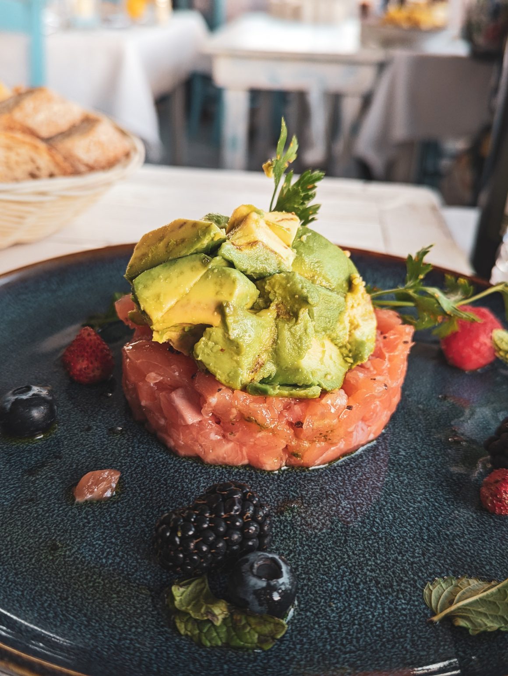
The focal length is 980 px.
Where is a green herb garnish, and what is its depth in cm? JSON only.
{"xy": [218, 618], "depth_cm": 22.2}
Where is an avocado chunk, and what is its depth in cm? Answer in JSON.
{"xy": [209, 297], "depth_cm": 26.0}
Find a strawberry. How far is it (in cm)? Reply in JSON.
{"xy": [471, 341], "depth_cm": 32.4}
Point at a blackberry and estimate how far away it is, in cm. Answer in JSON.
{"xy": [213, 530], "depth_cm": 23.8}
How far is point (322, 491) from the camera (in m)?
0.274
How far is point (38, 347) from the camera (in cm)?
32.0
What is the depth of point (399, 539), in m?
0.257
